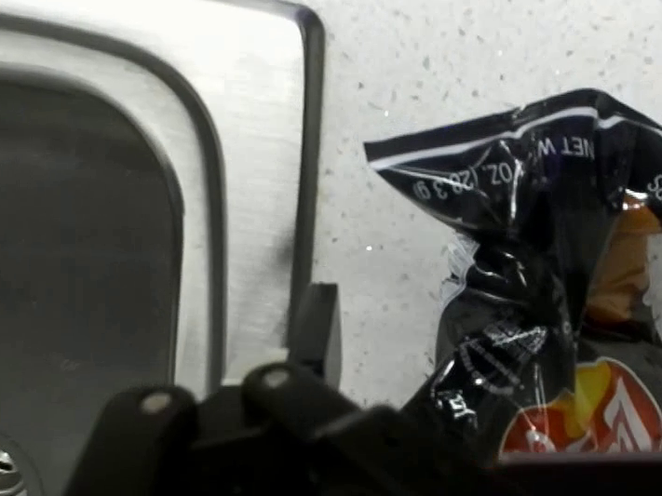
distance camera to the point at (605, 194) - 17.9 centimeters
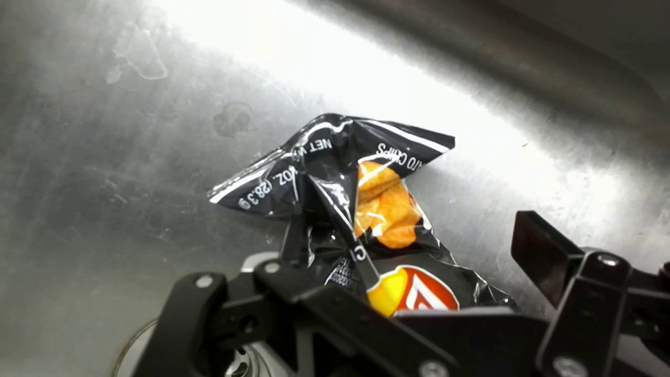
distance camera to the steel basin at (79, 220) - 22.9 centimeters
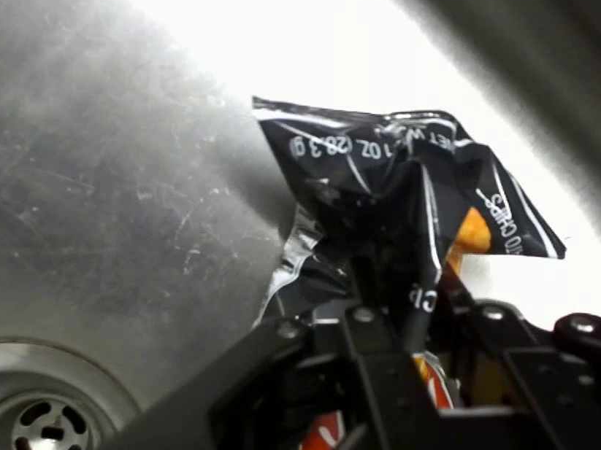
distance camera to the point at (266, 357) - 11.0 centimeters
